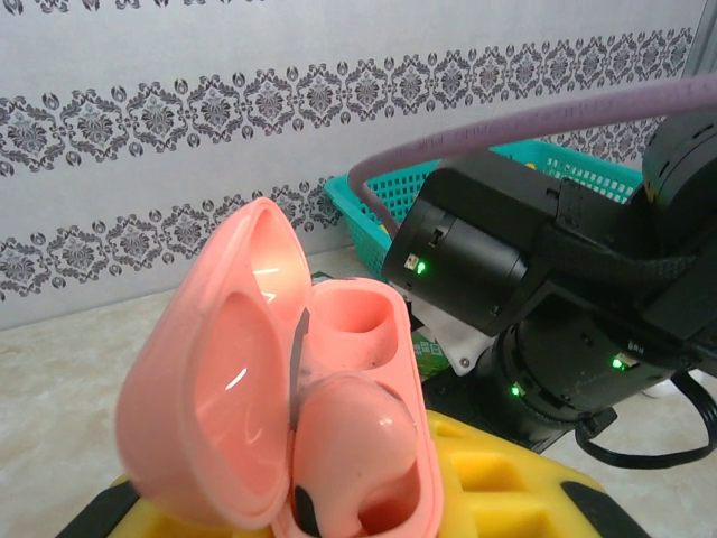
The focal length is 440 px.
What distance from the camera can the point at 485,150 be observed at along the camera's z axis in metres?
0.19

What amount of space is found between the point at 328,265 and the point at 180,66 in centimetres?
28.1

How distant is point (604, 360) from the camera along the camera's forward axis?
168 millimetres

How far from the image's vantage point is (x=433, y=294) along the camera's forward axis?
0.19 m

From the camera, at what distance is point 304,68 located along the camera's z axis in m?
0.49

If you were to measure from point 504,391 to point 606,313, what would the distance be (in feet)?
0.26

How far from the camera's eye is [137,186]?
481 mm

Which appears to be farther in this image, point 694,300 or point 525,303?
point 525,303

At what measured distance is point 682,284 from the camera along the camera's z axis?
132mm

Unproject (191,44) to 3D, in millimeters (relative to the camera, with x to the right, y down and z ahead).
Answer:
(-160, -228, 437)

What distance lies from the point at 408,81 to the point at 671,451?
0.46 metres

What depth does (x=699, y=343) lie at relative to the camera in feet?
0.50

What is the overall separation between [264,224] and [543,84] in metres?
0.67

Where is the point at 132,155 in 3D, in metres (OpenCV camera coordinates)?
(-0.232, -0.125, 0.465)

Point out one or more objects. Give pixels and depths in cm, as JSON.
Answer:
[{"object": "pink charging case", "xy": [280, 415], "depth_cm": 6.2}]

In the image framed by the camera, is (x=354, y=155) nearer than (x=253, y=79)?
No

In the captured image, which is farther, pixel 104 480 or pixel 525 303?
pixel 104 480

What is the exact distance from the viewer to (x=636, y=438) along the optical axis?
0.34 m
